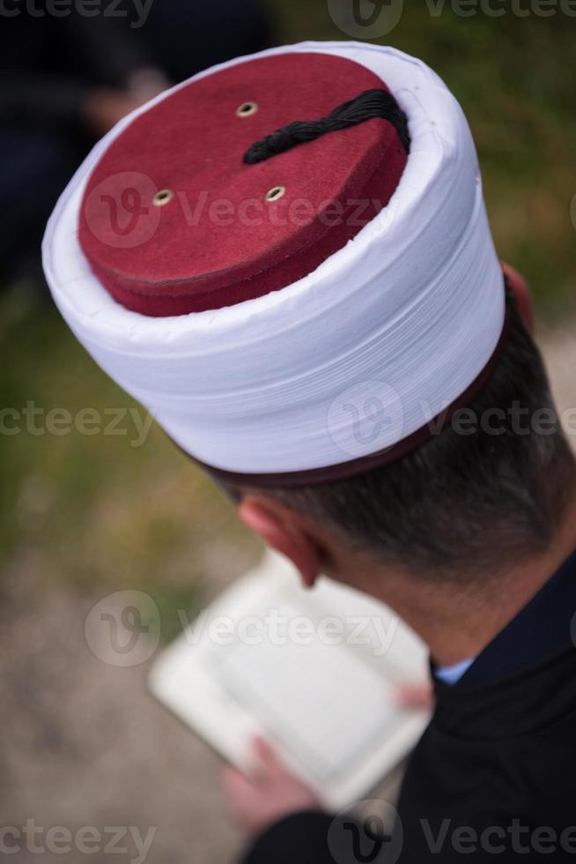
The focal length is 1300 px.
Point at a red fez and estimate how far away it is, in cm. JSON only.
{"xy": [232, 198], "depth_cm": 63.9}
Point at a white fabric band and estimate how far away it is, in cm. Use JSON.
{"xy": [325, 321], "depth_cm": 60.6}
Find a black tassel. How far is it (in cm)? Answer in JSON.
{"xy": [332, 123], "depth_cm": 64.0}
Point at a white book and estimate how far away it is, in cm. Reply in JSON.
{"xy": [299, 679], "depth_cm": 114.3}
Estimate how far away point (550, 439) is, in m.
0.712
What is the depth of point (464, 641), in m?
0.761
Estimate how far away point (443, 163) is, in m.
0.616
